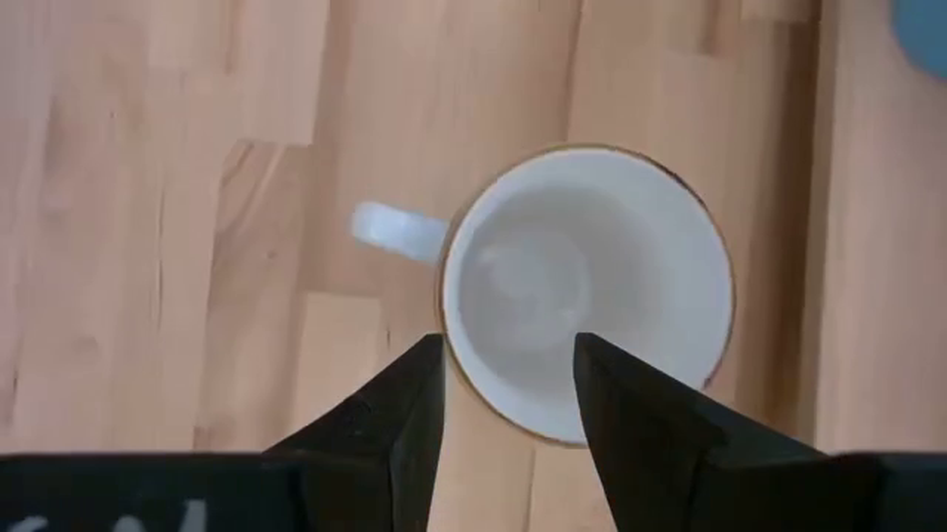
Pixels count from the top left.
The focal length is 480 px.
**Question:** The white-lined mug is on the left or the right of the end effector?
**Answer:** Right.

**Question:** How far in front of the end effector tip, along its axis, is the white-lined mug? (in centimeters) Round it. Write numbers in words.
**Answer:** Seven centimetres.

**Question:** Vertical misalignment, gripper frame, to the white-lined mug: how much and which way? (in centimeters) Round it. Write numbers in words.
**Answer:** Two centimetres up.

